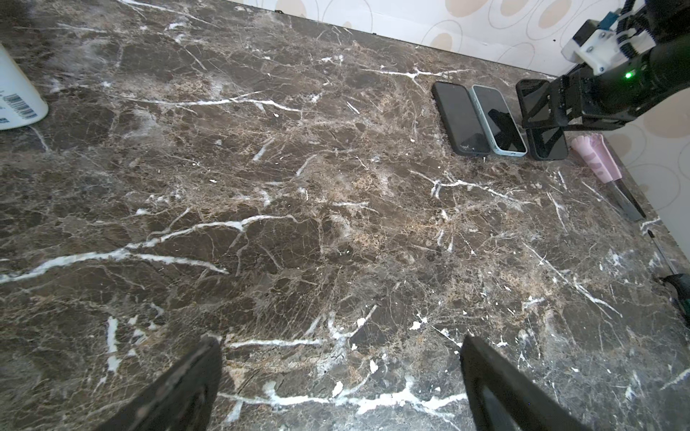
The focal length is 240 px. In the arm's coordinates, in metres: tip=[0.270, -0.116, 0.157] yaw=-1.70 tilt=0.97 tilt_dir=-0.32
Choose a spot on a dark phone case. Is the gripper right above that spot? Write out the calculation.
Dark phone case: pixel (458, 150)
Going straight down, the gripper lands at: (297, 353)
Offset right in the image ≈ 0.238 m
Offset up in the image ≈ 0.266 m
Image right, in the arm's axes = (cos(yaw), sin(yaw)) = (cos(-1.70), sin(-1.70)) = (-0.129, -0.992)
Image up, in the arm's axes = (-sin(yaw), cos(yaw)) = (0.992, -0.129)
Move = offset right × image right + offset up × image up = 0.238 × (-0.129, -0.992) + 0.266 × (0.992, -0.129) = (0.233, -0.270) m
Goal = tip + move = (0.270, -0.116) + (0.233, -0.270) = (0.503, -0.386) m
Distance to move = √(0.233² + (-0.270)²) = 0.357 m
Lined up (within 0.02 m)? 0.357 ≥ 0.02, so no
